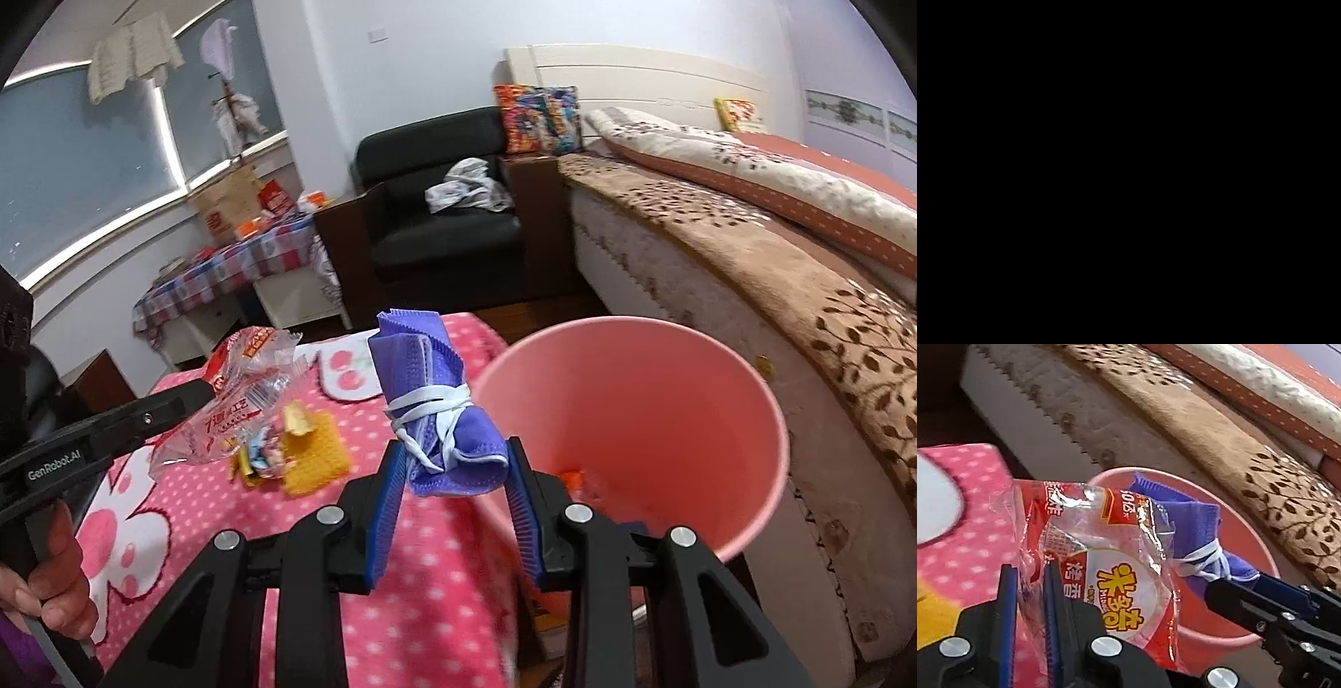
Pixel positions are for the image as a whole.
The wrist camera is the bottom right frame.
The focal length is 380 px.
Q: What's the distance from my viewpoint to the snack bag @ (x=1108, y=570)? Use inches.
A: ~5.3 in.
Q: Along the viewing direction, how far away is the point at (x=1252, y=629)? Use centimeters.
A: ~17.7 cm.
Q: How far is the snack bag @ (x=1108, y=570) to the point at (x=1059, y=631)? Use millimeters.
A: ~49 mm.
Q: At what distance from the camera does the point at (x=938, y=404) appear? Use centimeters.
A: ~117.6 cm.
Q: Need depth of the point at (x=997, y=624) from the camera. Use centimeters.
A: ~8.6 cm.
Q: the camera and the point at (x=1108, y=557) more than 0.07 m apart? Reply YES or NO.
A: YES.
